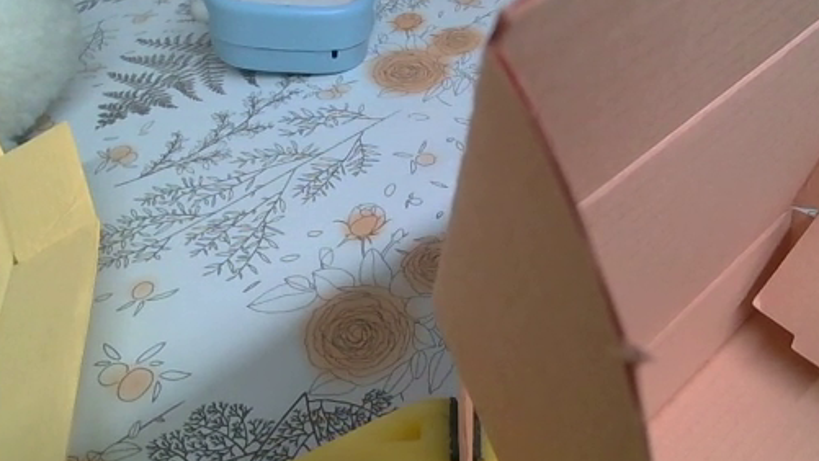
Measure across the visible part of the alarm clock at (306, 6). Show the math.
Actual size ≈ 8.7 cm
Opposite edges: (204, 0), (373, 10)
Size in pixels = √((373 - 204)² + (10 - 0)²) = 169 px
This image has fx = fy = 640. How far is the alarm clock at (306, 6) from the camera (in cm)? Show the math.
Depth = focal length × actual size / size in pixels = 640 × 8.7 / 169 = 32.9 cm
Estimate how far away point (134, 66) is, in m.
0.366
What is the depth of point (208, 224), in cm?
27.3
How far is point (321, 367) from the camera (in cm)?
22.2
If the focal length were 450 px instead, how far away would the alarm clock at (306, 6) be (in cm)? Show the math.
Depth = focal length × actual size / size in pixels = 450 × 8.7 / 169 = 23.2 cm
